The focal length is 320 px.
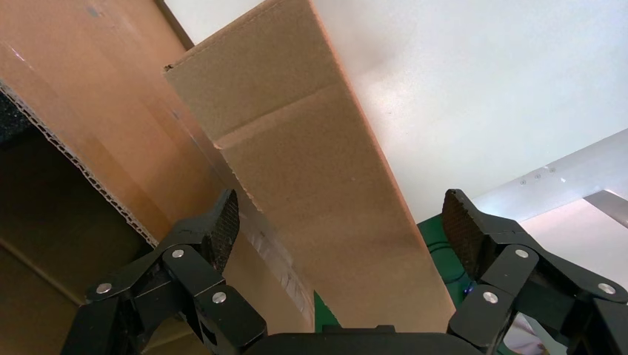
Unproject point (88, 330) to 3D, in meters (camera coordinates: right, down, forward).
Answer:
(-0.054, 0.036, 0.077)

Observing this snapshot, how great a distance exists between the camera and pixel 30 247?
1.266ft

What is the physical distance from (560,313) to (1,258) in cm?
50.9

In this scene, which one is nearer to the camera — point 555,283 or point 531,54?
point 555,283

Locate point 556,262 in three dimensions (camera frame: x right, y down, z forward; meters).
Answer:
(0.075, 0.026, 0.100)

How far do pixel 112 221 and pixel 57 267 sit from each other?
8.8 cm

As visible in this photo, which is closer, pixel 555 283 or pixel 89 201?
pixel 555 283

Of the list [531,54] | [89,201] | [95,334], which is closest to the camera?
[95,334]

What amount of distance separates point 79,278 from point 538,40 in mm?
609

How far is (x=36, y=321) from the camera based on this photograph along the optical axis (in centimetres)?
37.7

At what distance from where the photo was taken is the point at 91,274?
1.456 feet

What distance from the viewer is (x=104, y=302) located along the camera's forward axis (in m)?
0.086

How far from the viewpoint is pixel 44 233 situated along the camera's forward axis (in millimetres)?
399

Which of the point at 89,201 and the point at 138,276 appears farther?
the point at 89,201

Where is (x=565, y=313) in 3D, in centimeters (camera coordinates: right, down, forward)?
(7.4, 3.9, 9.4)

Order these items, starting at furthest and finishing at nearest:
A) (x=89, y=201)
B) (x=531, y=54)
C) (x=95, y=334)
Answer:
(x=89, y=201) > (x=531, y=54) > (x=95, y=334)

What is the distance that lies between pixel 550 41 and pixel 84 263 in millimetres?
613

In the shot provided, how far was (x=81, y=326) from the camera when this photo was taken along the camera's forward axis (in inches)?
3.08

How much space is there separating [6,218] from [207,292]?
16.89 inches

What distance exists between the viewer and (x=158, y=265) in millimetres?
105

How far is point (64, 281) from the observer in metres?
0.414

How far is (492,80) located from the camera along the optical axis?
328 millimetres

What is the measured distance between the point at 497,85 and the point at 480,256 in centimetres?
27.7
